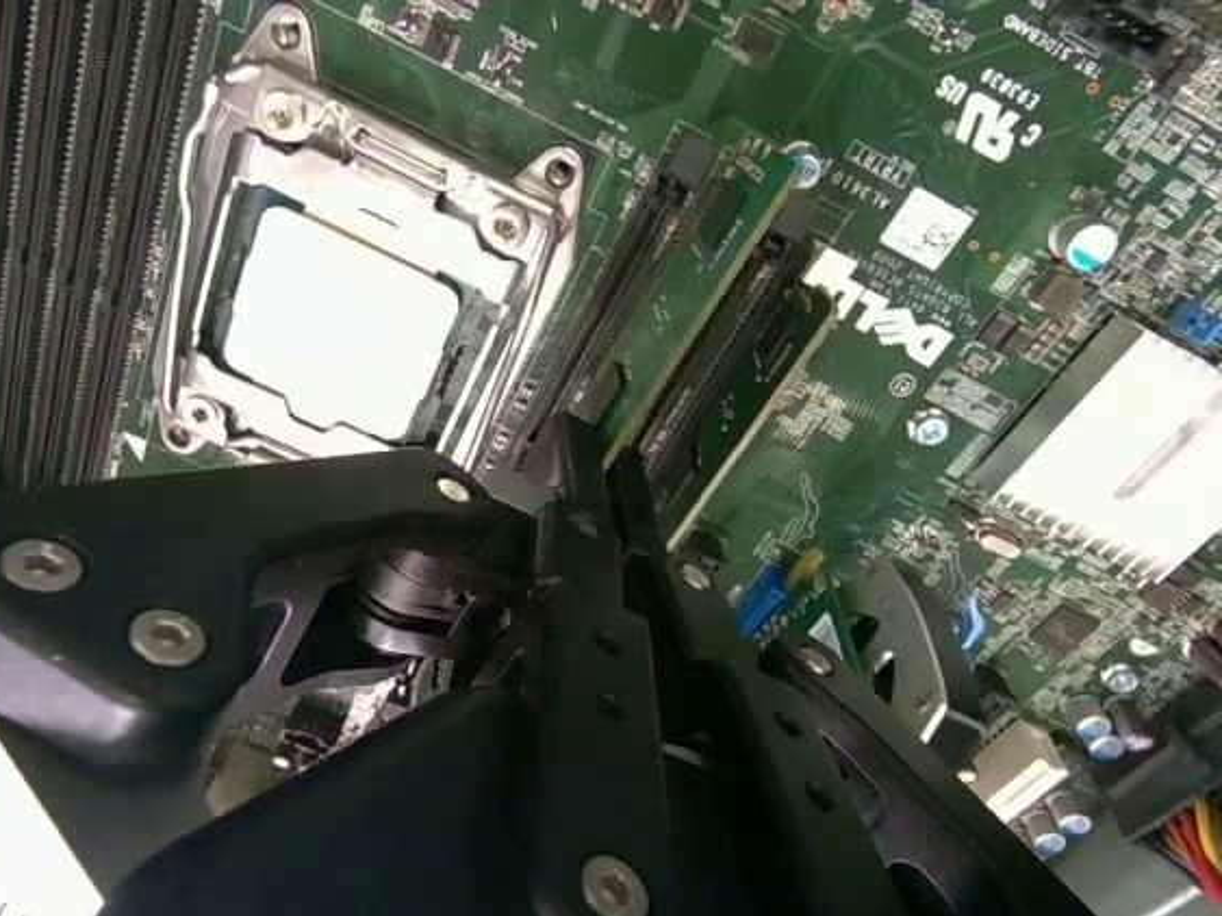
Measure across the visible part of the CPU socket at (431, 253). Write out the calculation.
Actual size ≈ 8.0 cm
Edge pixels: (181, 223), (569, 271)
Size in the image = √((569 − 181)² + (271 − 223)²) = 391 px
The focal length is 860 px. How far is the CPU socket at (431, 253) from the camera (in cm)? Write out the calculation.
Depth = focal length × actual size / size in the image = 860 × 8.0 / 391 = 17.6 cm
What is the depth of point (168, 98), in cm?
16.4
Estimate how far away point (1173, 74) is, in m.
0.144
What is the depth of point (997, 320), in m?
0.168
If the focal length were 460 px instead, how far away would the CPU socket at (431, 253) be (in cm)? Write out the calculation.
Depth = focal length × actual size / size in the image = 460 × 8.0 / 391 = 9.4 cm
